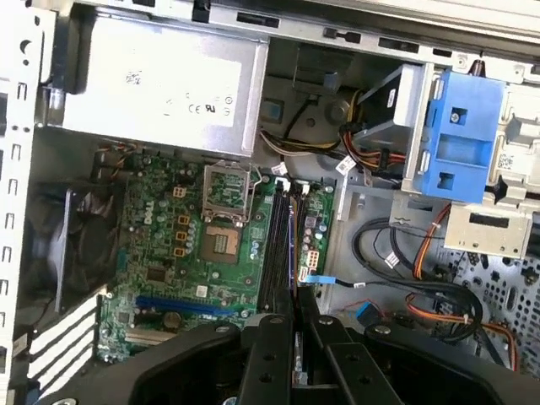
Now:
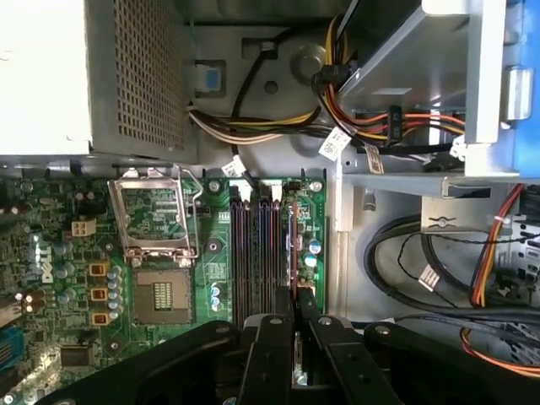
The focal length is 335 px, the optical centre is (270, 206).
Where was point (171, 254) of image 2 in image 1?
[232, 217]
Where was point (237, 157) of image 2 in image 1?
[283, 163]
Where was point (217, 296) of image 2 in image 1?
[256, 248]
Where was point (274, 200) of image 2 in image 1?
[303, 193]
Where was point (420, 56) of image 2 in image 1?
[395, 133]
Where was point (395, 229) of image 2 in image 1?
[374, 225]
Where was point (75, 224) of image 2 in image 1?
[176, 188]
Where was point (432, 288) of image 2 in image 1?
[392, 266]
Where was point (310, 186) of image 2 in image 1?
[326, 189]
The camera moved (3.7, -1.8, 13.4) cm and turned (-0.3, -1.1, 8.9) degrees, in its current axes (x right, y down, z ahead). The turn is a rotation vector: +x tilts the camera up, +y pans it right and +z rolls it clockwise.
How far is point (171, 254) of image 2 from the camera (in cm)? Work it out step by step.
Match in image 1: (232, 217)
Lens distortion: small
With the camera's turn undone = (232, 217) rotated by (0.3, 1.1, -8.9) degrees = (240, 220)
Parallax in x = 240 − 171 = 69 px
Pixels from centre = 240 − 270 = -30 px
Depth = (focal length × move right − pixels from centre × move ahead) ÷ parallax = (335 × 3.7 − (-30) × 13.4) ÷ 69 = (1239.5 − (-402)) ÷ 69 = 1641.5 ÷ 69 = 23.8 cm
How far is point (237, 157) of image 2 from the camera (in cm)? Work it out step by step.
Match in image 1: (283, 163)
Lens distortion: small
With the camera's turn undone = (283, 163) rotated by (0.3, 1.1, -8.9) degrees = (282, 159)
Parallax in x = 282 − 237 = 45 px
Pixels from centre = 282 − 270 = 12 px
Depth = (focal length × move right − pixels from centre × move ahead) ÷ parallax = (335 × 3.7 − 12 × 13.4) ÷ 45 = (1239.5 − 160.8) ÷ 45 = 1078.7 ÷ 45 = 24.0 cm
